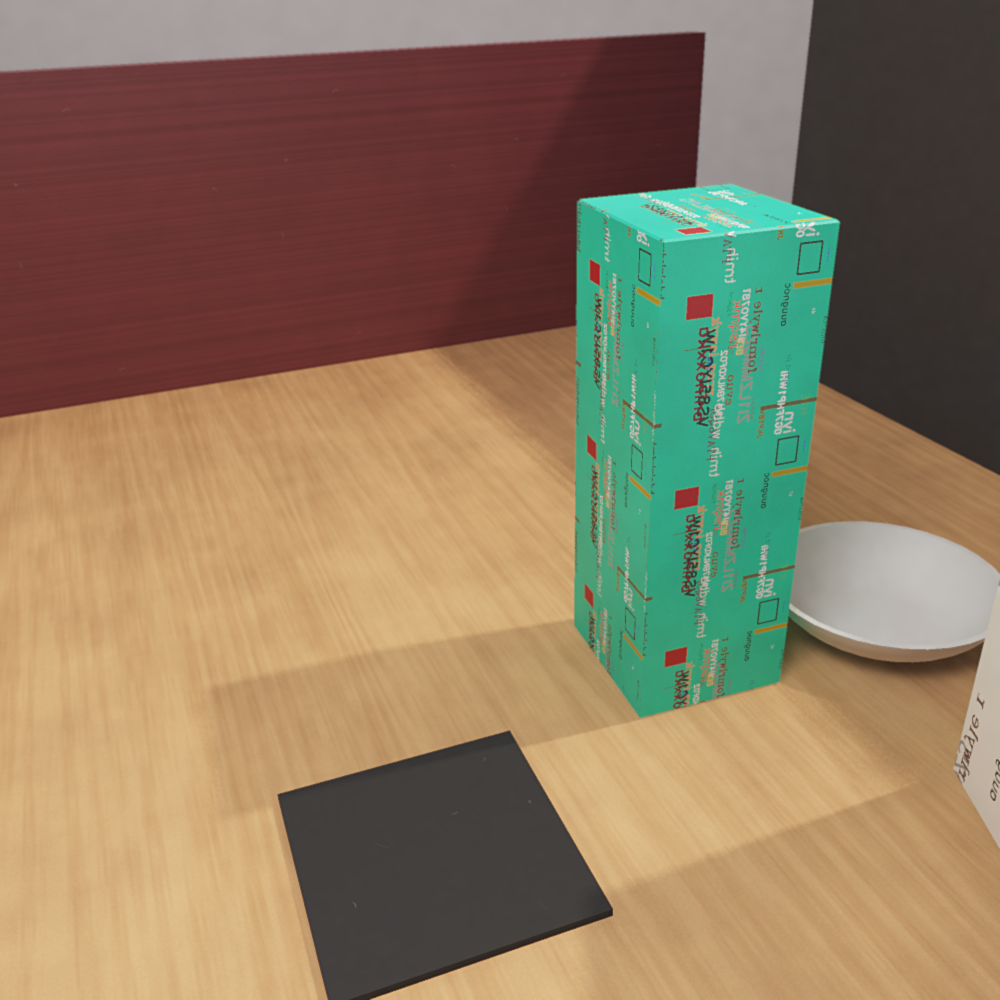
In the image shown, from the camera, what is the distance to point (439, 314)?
0.842 m

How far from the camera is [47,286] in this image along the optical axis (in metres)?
0.717

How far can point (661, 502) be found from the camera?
381mm

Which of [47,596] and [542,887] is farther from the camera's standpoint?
[47,596]

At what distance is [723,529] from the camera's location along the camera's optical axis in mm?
397

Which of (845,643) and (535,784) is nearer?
(535,784)

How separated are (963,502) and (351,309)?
0.476 metres

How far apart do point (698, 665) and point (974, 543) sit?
0.219 metres

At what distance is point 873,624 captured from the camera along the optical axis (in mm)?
478

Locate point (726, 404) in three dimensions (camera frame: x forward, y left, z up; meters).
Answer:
(0.371, -0.084, 0.035)

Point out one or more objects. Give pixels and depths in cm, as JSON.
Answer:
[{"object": "bowl", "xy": [890, 591], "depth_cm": 50.3}, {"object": "tile", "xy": [433, 866], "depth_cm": 35.8}]

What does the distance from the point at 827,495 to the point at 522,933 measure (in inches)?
14.20

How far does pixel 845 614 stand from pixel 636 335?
204mm

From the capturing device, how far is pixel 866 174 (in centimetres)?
85.3

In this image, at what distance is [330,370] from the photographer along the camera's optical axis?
2.668 ft

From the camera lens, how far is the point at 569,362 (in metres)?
0.815

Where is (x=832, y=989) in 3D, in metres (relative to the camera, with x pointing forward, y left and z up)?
(0.315, -0.104, -0.153)

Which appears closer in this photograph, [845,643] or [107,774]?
[107,774]
